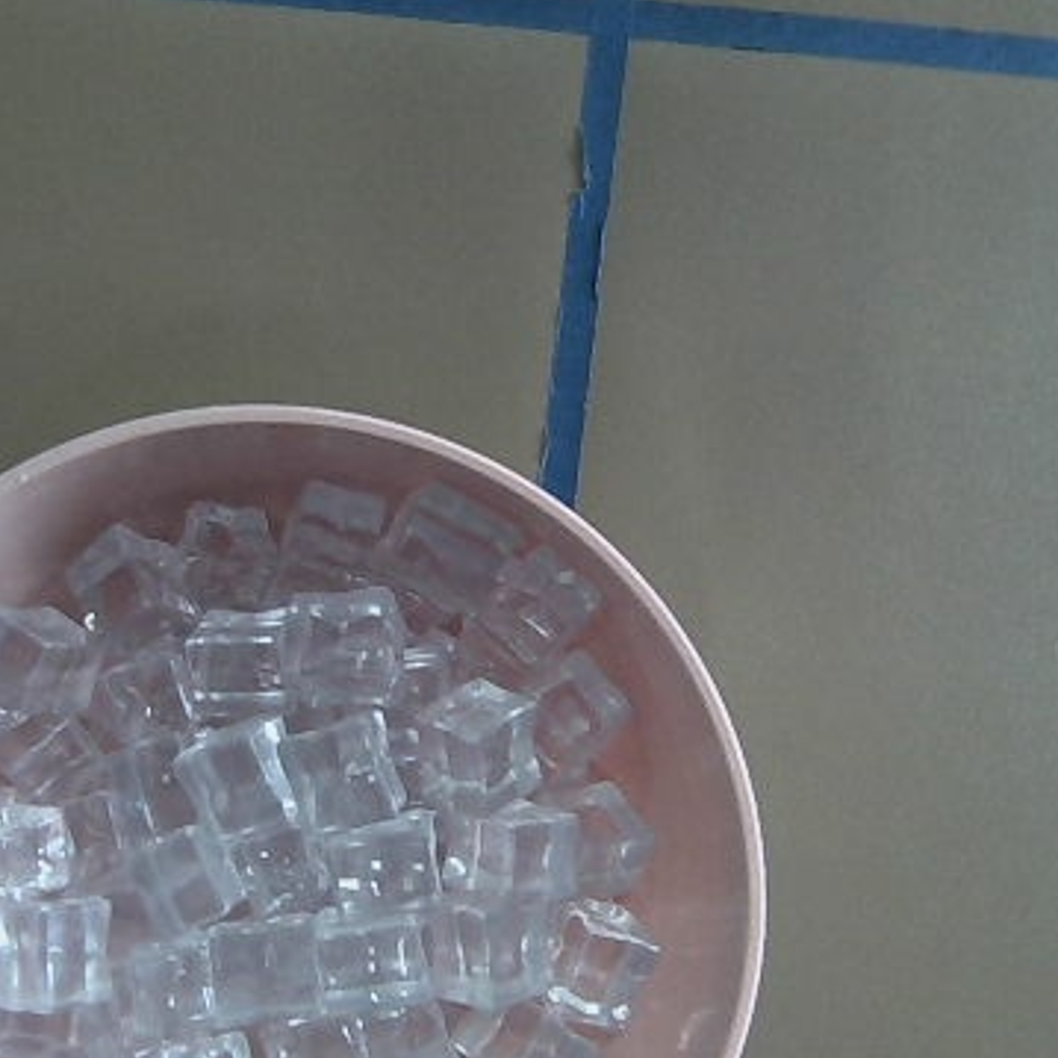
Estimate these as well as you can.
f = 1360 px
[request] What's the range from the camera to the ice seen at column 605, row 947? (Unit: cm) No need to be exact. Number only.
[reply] 32
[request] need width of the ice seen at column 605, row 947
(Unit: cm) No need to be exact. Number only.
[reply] 2
